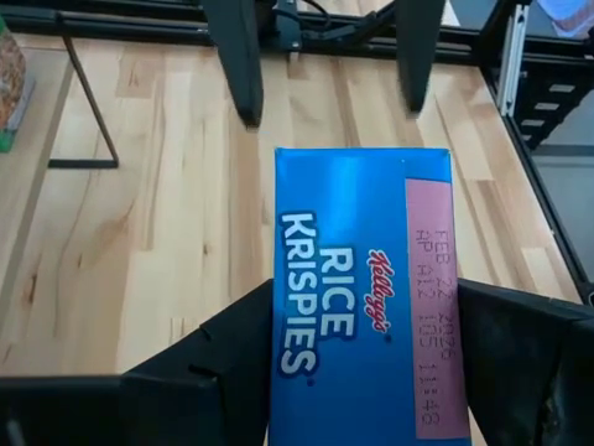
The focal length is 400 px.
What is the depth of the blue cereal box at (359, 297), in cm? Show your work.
True size ≈ 4.1 cm
Edge pixels: (274, 297), (456, 297)
Apparent size = 456 − 274 = 182 px
Distance from the camera = focal length × true size / apparent size = 400 × 4.1 / 182 = 9.0 cm
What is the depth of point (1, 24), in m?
0.254
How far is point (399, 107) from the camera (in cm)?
58.5
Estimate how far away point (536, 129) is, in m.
0.794
